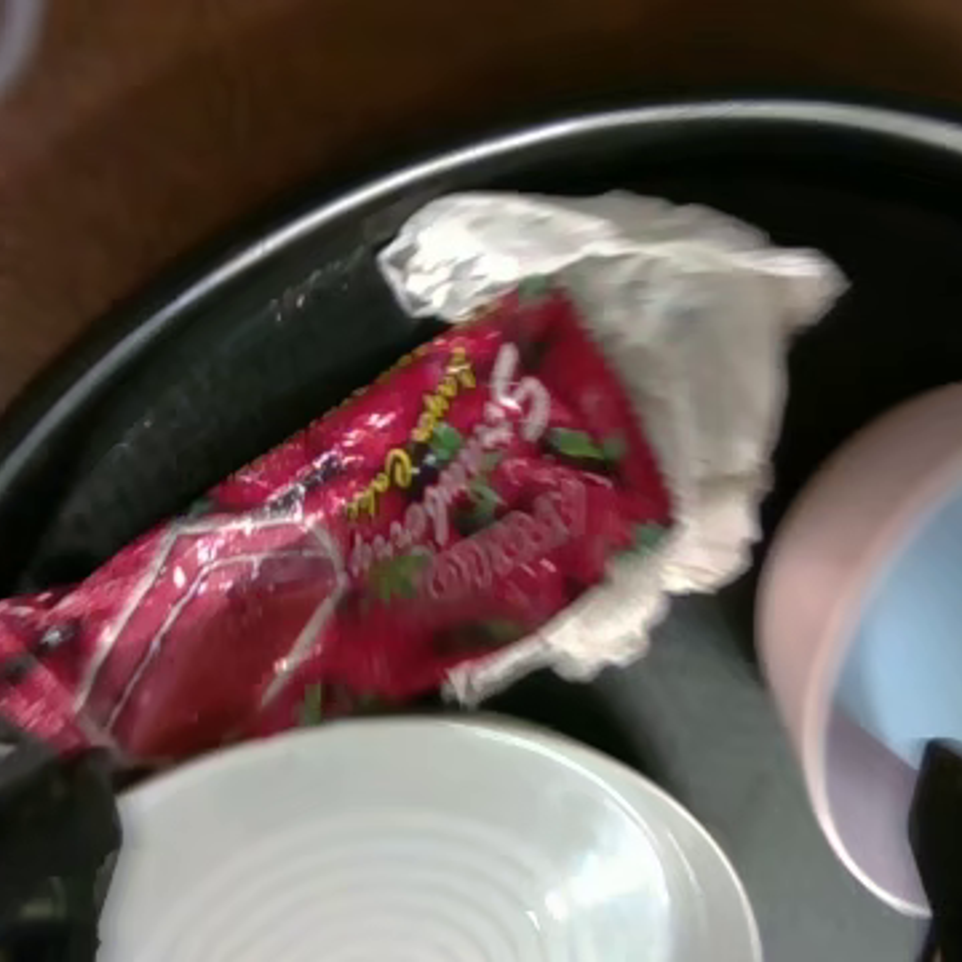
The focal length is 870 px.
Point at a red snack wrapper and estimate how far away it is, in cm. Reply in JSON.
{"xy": [407, 535], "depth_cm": 16.1}
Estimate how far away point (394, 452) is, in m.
0.160
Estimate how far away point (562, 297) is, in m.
0.154
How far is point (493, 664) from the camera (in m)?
0.156
